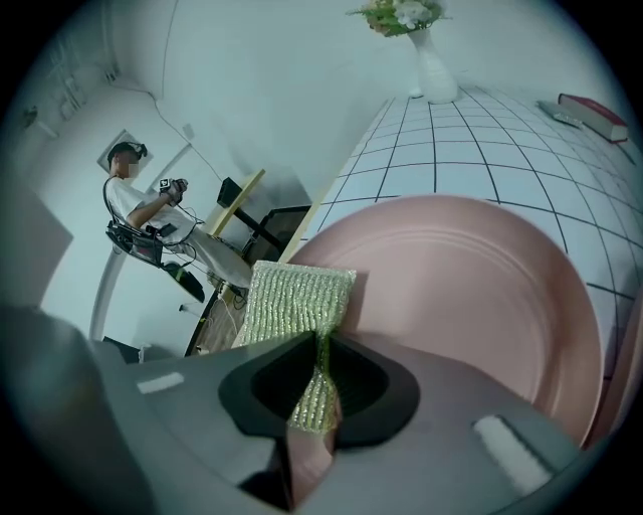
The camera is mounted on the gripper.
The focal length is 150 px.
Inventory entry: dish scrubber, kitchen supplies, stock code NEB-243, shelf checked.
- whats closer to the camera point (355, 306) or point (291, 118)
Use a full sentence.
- Between point (355, 306) and point (291, 118), the lens is nearest to point (355, 306).
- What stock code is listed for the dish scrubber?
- NEB-243
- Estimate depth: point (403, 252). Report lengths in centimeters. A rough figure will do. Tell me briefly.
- The image puts point (403, 252) at a depth of 12 centimeters.
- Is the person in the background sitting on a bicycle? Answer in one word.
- No
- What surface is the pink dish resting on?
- It is resting on a white table surface with a dark grid pattern.
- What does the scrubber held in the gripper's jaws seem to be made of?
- Shiny woven mesh fabric
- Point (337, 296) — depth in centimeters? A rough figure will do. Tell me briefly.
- Point (337, 296) appears at a camera distance of 12 centimeters.
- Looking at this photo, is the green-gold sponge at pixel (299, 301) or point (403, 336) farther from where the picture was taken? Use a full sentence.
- Of the green-gold sponge at pixel (299, 301) and point (403, 336), the one with the larger depth is the green-gold sponge at pixel (299, 301).
